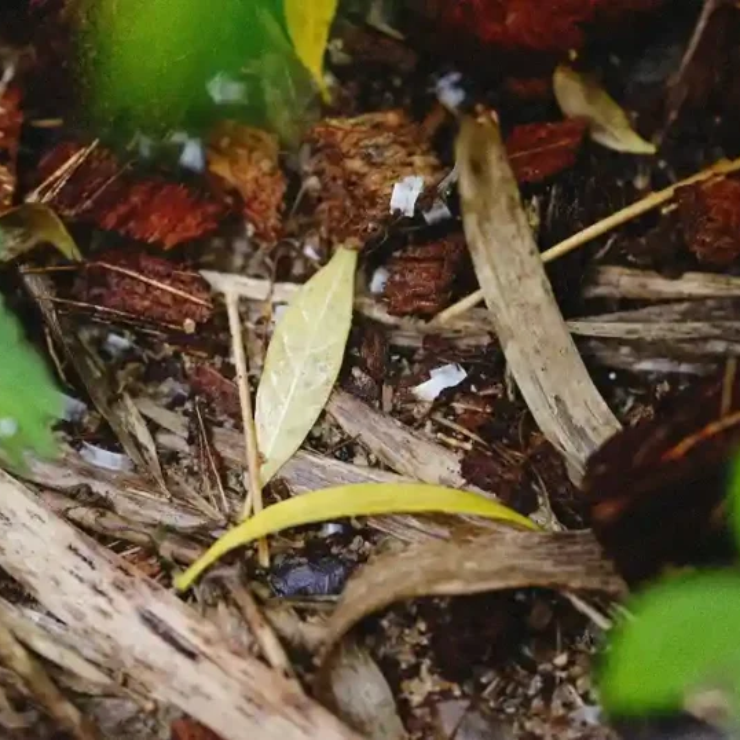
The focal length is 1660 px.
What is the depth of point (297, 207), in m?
0.34
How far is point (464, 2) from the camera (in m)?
0.32
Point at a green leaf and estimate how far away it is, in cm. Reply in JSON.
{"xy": [688, 641], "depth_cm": 26.8}
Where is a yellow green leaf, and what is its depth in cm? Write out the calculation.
Location: (347, 509)
Edges: (175, 579), (530, 520)
Size in pixels = √((530 − 175)² + (579 − 520)²) = 360 px
Physical size ≈ 6.9 cm
Distance = focal length × physical size ÷ size in pixels = 1660 × 6.9 ÷ 360 = 31.8 cm
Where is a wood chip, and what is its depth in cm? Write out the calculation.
Location: (526, 299)
Edges: (464, 121), (582, 468)
Size in pixels = √((582 − 464)² + (468 − 121)²) = 367 px
Physical size ≈ 7.2 cm
Distance = focal length × physical size ÷ size in pixels = 1660 × 7.2 ÷ 367 = 32.6 cm
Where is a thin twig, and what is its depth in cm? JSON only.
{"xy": [611, 224], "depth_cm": 33.1}
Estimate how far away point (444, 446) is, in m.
0.33
